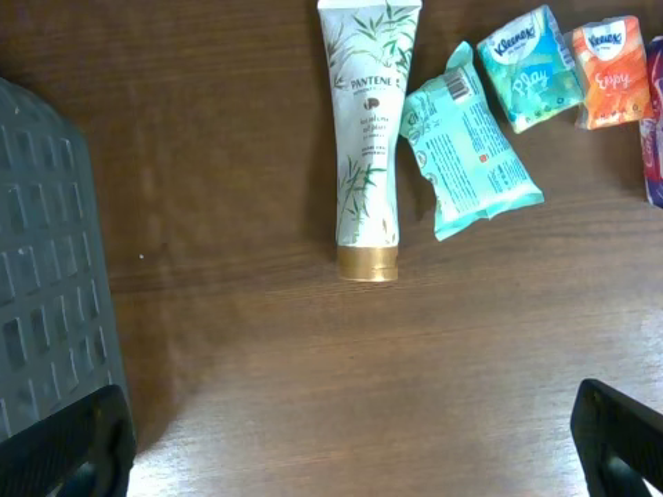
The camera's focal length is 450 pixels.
A sideways reach starts at the orange pack and ends at the Pantene tube. Which image direction is that, right or left?
(A) left
(B) right
(A) left
Trimming a strip off just one side edge, which side, left or right, would you crop to cut out the Pantene tube but keep the orange pack?
(A) left
(B) right
(A) left
If this picture were rotated 90 degrees clockwise, which of the teal wipes packet at (471, 167) or the orange pack would be further left?
(A) the orange pack
(B) the teal wipes packet
(B) the teal wipes packet
Which half of a mirrored copy of this photo contains the teal wipes packet at (471, 167), left or right?
(A) left
(B) right
(A) left
If you crop this photo a little at a time from the top edge, which of the teal wipes packet at (471, 167) or the orange pack gets cut off first?
(A) the teal wipes packet
(B) the orange pack
(B) the orange pack
